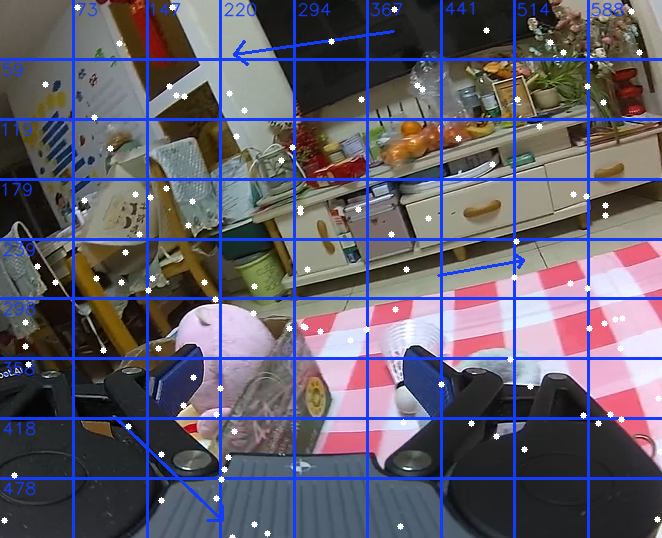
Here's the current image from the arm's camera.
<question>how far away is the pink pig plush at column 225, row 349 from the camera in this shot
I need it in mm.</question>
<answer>Approx. 261 millimeters.</answer>
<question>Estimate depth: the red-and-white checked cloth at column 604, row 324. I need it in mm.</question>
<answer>Approx. 266 millimeters.</answer>
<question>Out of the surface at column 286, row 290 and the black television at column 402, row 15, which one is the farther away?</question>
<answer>The surface at column 286, row 290.</answer>
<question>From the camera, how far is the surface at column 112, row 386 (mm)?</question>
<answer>Approx. 79 millimeters.</answer>
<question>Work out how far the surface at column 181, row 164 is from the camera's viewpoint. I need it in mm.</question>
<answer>Approx. 1454 millimeters.</answer>
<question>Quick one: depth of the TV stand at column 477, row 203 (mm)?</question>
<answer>Approx. 1184 millimeters.</answer>
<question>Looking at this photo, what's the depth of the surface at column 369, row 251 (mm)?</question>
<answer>Approx. 1370 millimeters.</answer>
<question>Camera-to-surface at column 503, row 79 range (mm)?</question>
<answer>Approx. 1163 millimeters.</answer>
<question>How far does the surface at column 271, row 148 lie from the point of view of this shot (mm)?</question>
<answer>Approx. 1467 millimeters.</answer>
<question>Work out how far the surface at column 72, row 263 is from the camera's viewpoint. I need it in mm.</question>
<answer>Approx. 1285 millimeters.</answer>
